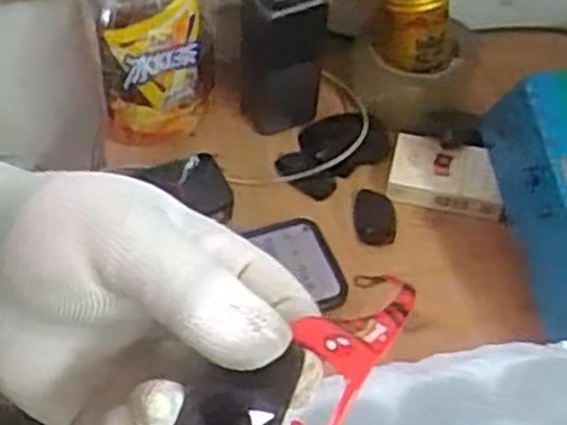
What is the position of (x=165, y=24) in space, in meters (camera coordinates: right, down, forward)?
(-0.087, -0.138, 0.620)

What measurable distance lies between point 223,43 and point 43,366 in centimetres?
46.1

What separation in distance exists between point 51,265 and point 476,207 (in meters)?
0.49

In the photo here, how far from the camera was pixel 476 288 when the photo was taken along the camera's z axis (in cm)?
64.8

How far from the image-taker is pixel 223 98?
71.6cm

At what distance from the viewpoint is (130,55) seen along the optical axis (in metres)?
0.62

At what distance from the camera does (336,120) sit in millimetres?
739

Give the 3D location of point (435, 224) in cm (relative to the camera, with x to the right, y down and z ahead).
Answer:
(11.8, 1.0, 68.5)

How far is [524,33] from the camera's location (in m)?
0.84

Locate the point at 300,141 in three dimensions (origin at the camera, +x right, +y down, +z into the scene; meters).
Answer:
(0.013, -0.062, 0.749)

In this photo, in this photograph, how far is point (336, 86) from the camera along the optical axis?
74.9cm

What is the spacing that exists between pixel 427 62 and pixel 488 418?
0.35 m

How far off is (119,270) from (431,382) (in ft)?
0.92

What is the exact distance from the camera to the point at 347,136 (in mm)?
748

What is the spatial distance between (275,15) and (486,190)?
0.21 metres

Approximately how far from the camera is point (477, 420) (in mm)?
467

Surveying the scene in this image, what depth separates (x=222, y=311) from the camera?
0.730 feet

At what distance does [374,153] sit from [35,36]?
30.4 cm
